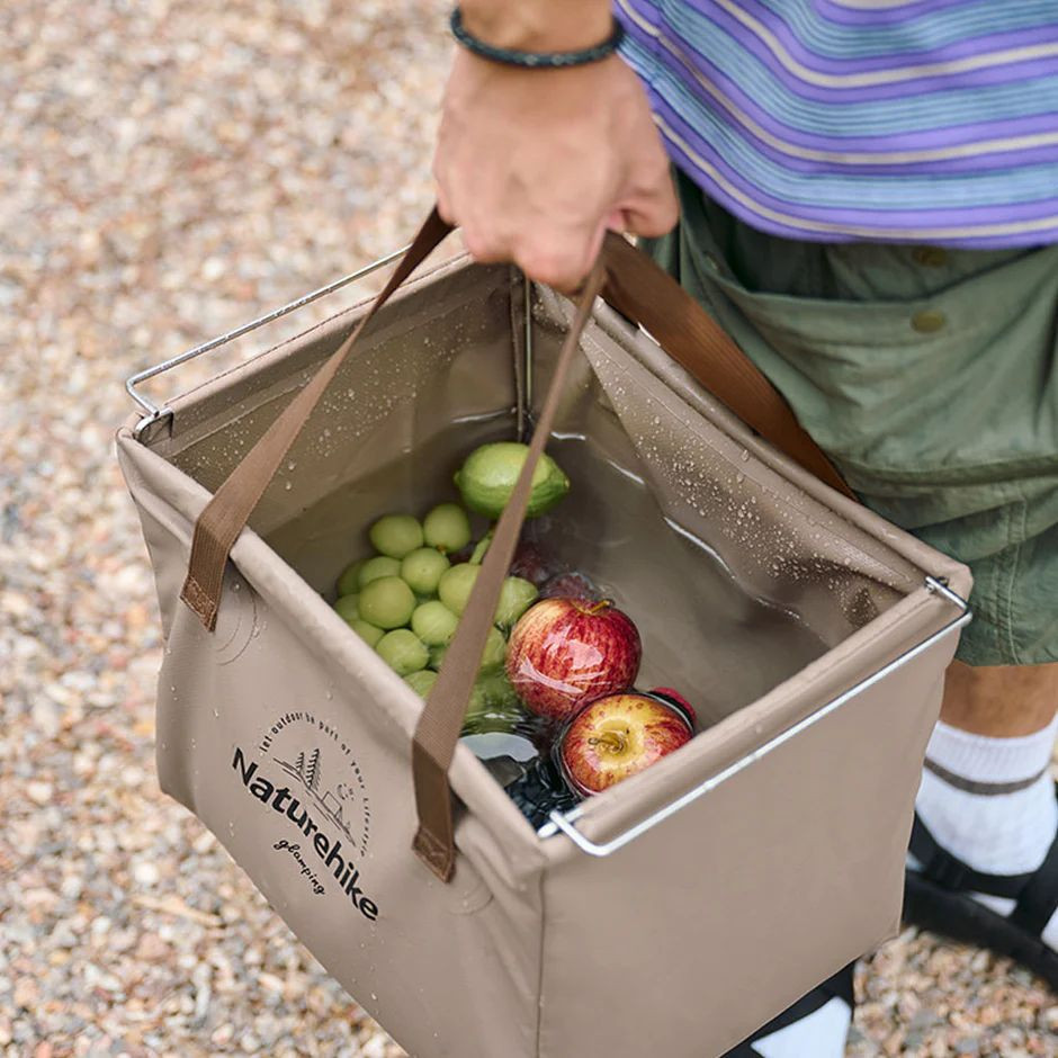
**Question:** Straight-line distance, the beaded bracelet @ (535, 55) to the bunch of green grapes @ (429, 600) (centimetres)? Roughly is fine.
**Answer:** 45

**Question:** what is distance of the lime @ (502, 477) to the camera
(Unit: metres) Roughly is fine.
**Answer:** 1.32

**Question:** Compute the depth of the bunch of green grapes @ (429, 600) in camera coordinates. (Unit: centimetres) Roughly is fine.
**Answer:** 134

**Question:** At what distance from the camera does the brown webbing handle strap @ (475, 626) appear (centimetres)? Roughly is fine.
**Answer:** 103

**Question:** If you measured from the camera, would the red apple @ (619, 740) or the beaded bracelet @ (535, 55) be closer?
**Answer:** beaded bracelet

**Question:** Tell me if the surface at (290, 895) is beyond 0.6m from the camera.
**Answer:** yep

